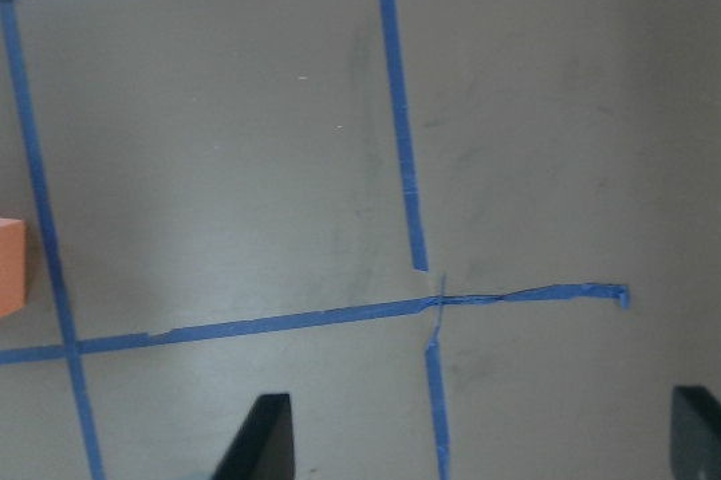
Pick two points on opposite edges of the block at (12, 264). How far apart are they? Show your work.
Actual size ≈ 6.1 cm
Edges: (12, 220), (12, 311)
Size in pixels = 311 - 220 = 91 px
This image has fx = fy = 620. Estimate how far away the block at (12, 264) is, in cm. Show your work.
Distance = focal length × actual size / size in pixels = 620 × 6.1 / 91 = 41.6 cm
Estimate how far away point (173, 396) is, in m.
0.429
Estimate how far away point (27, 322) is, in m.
0.423
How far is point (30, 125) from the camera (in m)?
0.404
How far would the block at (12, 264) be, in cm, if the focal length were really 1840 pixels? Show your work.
Distance = focal length × actual size / size in pixels = 1840 × 6.1 / 91 = 123.3 cm
